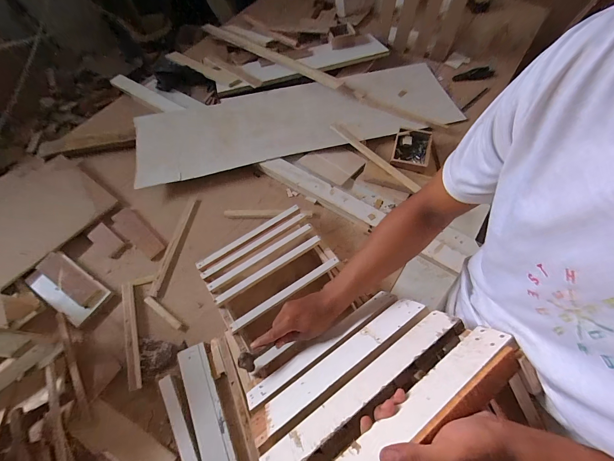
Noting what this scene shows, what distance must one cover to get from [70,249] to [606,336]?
1034 millimetres

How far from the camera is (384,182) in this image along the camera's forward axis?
773mm

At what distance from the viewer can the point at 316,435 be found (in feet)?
1.129

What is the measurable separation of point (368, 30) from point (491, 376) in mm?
1193

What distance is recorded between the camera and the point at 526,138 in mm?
260

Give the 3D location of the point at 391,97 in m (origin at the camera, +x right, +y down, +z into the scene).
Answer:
(0.291, -0.460, 0.949)

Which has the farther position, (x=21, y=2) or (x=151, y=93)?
(x=21, y=2)

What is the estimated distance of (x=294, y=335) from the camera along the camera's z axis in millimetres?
515

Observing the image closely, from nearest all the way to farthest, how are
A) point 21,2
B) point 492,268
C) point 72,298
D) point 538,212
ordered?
point 538,212 < point 492,268 < point 72,298 < point 21,2

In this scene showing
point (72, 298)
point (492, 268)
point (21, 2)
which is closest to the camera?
point (492, 268)

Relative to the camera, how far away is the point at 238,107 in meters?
0.928

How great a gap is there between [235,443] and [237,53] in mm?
1284

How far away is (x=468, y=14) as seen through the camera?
109.6cm

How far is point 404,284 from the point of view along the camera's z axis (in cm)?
69.2

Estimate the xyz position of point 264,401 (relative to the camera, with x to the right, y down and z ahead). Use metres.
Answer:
(-0.070, 0.282, 0.453)

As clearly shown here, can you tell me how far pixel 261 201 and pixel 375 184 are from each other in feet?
1.083

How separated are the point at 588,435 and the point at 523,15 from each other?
1471 mm

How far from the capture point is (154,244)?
0.771 metres

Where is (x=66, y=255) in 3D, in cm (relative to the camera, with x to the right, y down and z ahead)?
(-64.9, 6.7, 74.1)

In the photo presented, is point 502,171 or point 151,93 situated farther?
point 151,93

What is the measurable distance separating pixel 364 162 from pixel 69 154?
3.224 ft

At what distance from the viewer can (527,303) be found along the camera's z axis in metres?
0.300

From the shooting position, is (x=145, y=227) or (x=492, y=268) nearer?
(x=492, y=268)
